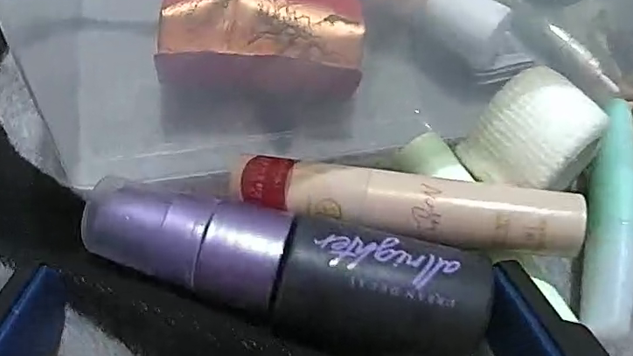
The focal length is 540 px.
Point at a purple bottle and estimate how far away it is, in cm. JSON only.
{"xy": [331, 285], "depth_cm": 9.9}
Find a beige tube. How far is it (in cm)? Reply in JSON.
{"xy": [462, 214], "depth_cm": 11.0}
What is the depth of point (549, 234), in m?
0.104
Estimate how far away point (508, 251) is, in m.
0.109
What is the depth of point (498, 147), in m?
0.121
